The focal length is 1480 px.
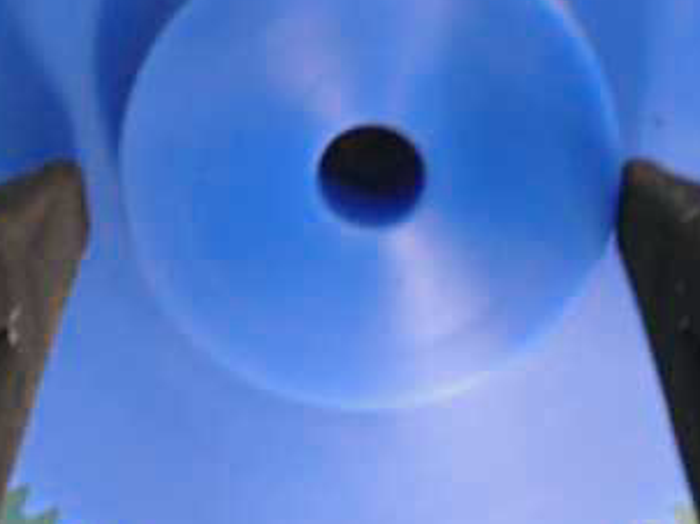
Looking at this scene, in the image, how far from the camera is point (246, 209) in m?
0.156

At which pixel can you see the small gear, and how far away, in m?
[362,114], 0.154 m

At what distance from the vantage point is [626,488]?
17.8cm

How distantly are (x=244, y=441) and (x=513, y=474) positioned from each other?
0.032 meters

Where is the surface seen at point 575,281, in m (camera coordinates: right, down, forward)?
(0.024, 0.002, 0.160)

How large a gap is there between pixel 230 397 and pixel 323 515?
0.063ft

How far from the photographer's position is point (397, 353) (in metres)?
0.161

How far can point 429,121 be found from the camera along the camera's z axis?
6.06 inches

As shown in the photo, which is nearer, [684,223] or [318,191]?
[684,223]

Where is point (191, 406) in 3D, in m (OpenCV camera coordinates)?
(-0.018, 0.017, 0.172)

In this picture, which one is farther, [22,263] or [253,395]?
[253,395]

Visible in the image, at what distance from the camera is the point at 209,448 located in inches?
6.87

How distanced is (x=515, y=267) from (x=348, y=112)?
0.081 feet

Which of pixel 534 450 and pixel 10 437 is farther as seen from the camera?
pixel 534 450

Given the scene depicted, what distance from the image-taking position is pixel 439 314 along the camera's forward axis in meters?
0.160

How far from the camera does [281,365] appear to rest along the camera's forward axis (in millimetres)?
161

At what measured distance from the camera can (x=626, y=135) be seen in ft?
0.526

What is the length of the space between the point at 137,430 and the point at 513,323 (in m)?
0.046
